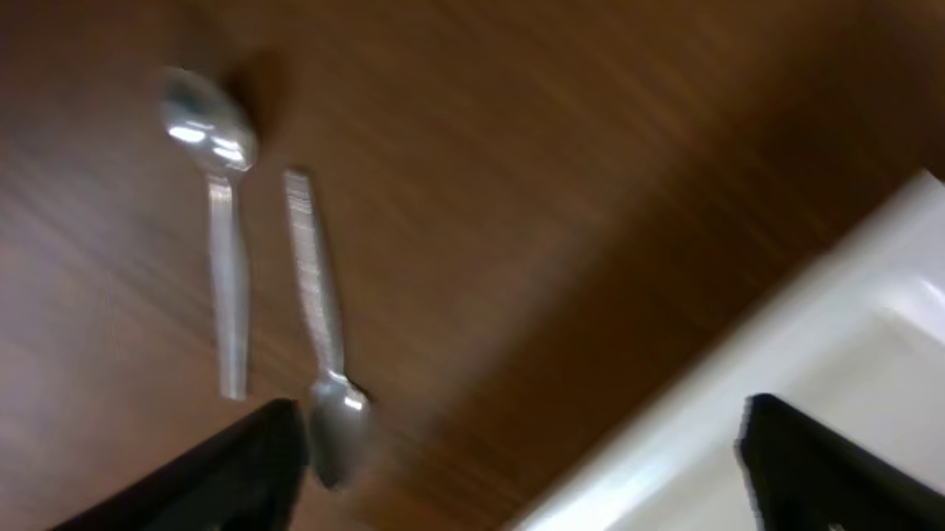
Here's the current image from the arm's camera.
If this photo were cropped to just its left half, would most of the metal utensil handle at column 304, row 224 survive the crop?
Answer:
yes
Reading the image from its top edge downward, does the metal utensil handle at column 304, row 224 come after the metal spoon at column 206, row 122?
Answer:
yes
If the wrist camera were remounted upside down, on which side of the metal spoon at column 206, row 122 would the gripper show up in its photos, right or left?
Answer:
left
